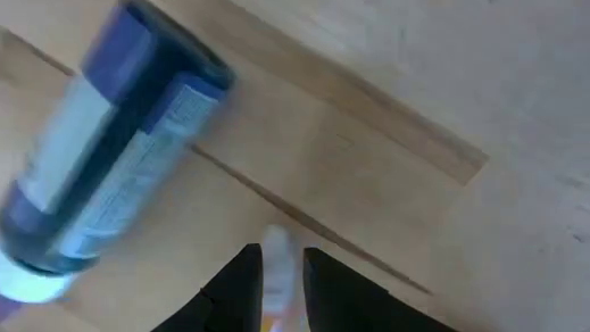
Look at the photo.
### Suppose a bug flipped the camera feed horizontally. Would the slim pale bottle located at [273, 290] then show up to the left or right of the blue-capped bottle located at [104, 159]?
left

### If the image were rotated 90 degrees counterclockwise, would the blue-capped bottle located at [104, 159] be above or below the slim pale bottle located at [273, 290]?
below

